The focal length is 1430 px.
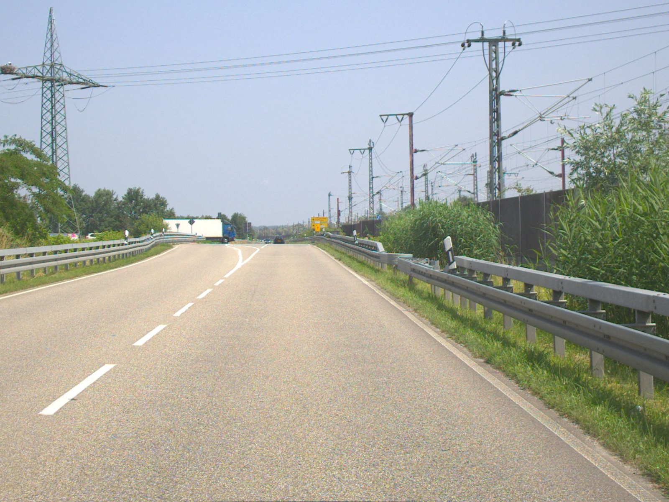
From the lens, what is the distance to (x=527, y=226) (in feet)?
178

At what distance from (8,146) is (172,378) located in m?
34.1

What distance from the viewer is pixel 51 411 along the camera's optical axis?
11452mm

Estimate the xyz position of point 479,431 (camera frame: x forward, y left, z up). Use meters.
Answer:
(10.67, -1.07, -1.33)

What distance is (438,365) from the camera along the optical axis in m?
15.5

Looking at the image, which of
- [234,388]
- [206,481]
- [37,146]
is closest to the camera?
[206,481]

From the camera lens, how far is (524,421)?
1117 centimetres

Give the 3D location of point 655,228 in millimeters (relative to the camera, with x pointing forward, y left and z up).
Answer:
(18338, -4094, 281)

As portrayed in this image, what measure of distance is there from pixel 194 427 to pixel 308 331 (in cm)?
947

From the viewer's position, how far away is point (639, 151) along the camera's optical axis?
2152 cm

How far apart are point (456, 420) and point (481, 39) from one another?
57.3 metres

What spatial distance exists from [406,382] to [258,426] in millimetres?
3424

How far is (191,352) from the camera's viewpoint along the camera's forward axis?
55.2 ft

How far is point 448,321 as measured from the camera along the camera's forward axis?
21.6 metres

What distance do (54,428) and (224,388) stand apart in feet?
9.43

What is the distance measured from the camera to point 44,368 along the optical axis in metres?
14.9

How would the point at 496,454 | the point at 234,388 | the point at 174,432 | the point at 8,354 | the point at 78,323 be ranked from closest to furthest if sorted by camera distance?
the point at 496,454 → the point at 174,432 → the point at 234,388 → the point at 8,354 → the point at 78,323

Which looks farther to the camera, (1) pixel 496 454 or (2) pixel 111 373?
(2) pixel 111 373

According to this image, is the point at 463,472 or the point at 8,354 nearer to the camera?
the point at 463,472

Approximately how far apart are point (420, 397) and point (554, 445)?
2832 millimetres

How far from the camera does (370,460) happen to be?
9267 mm

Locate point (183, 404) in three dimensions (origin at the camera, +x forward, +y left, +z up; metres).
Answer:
(12.00, 1.27, -1.28)

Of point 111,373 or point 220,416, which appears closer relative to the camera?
point 220,416
